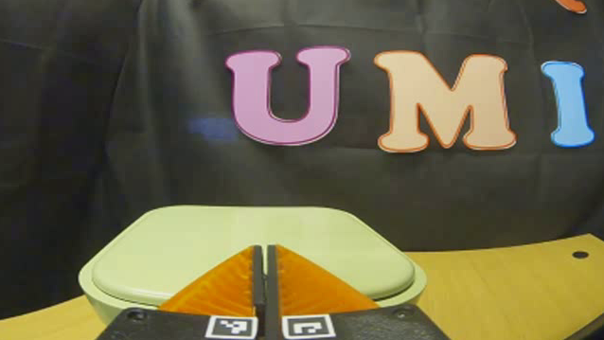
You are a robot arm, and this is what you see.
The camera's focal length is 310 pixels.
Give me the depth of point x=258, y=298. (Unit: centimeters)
9.7 cm
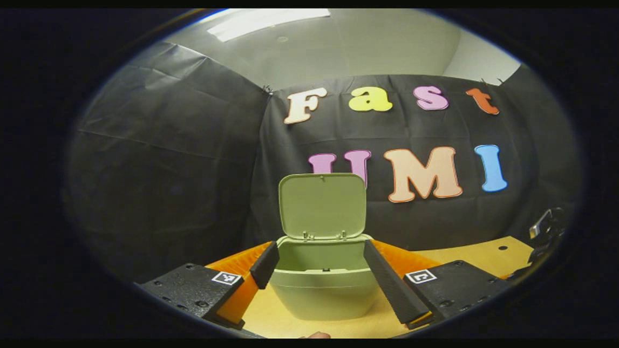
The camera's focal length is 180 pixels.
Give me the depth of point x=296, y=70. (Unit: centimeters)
127.5 cm
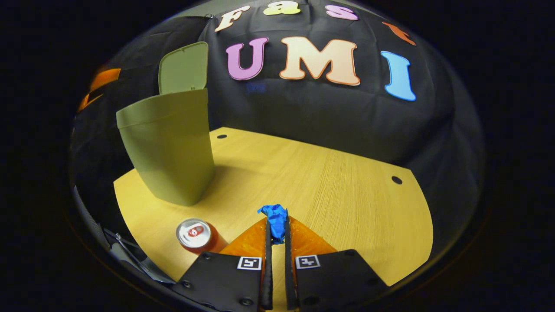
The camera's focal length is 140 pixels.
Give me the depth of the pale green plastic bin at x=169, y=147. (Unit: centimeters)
20.3 cm
